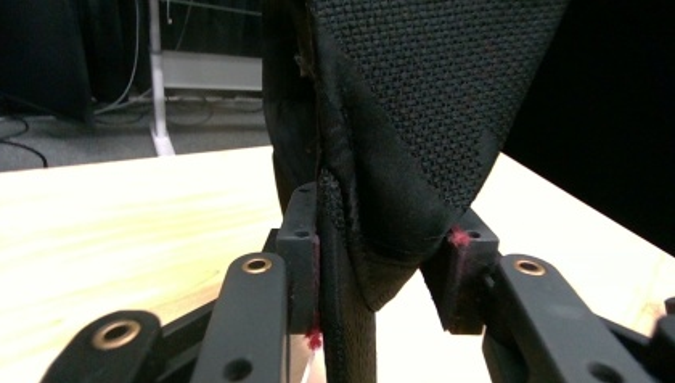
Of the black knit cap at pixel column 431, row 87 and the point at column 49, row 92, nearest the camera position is the black knit cap at pixel column 431, row 87.
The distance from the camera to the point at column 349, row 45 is 6.3 centimeters.
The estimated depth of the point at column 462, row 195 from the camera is 7.9 centimeters.
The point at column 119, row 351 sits 5.2 centimeters from the camera.
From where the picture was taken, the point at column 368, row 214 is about 7.9 centimeters away.
